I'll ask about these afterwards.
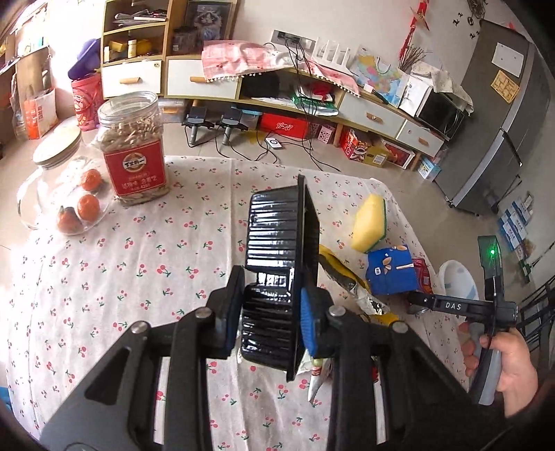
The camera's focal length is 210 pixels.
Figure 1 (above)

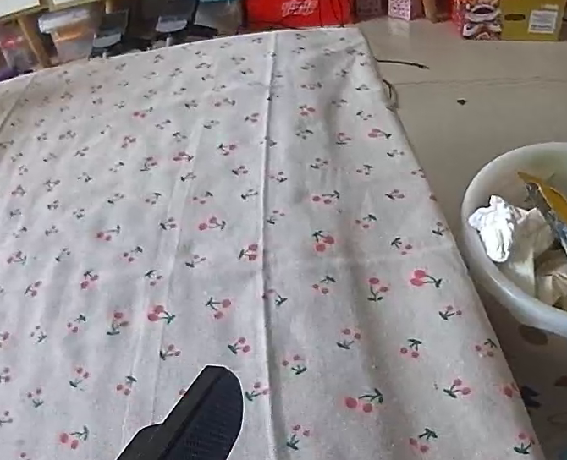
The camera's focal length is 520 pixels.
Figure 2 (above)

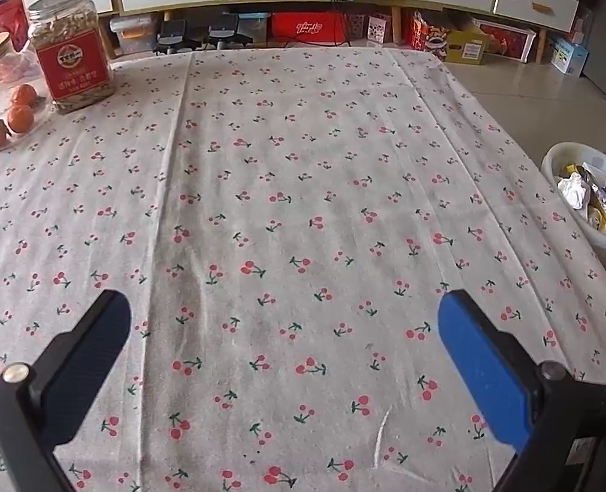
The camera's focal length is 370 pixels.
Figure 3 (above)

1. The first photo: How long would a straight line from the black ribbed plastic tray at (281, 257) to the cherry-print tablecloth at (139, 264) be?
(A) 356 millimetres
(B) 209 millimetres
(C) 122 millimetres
B
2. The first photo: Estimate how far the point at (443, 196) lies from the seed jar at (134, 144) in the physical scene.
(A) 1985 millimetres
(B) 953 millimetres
A
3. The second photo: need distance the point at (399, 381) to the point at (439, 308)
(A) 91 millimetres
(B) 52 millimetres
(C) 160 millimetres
B
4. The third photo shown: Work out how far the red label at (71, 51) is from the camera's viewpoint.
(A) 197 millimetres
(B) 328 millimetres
B
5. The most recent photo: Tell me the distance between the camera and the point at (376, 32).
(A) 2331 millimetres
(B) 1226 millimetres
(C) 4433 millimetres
B
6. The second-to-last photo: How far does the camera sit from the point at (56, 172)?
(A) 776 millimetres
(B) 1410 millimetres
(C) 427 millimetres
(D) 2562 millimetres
C
